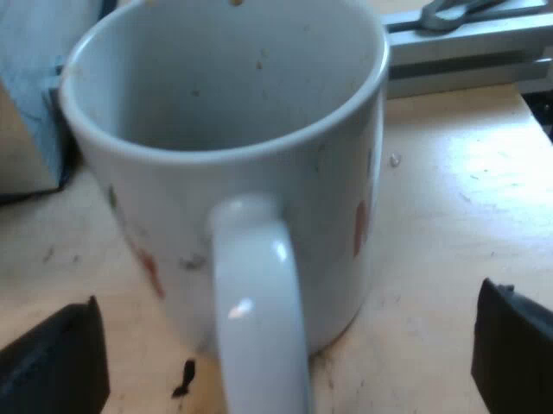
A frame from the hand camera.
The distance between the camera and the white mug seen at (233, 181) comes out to eleven centimetres.
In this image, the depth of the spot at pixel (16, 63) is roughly twenty-one centimetres.
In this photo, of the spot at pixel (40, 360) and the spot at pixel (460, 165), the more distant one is the spot at pixel (460, 165).
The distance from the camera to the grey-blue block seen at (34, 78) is twenty-two centimetres.
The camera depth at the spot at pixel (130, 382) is eighteen centimetres.
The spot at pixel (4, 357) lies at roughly eight centimetres from the camera.
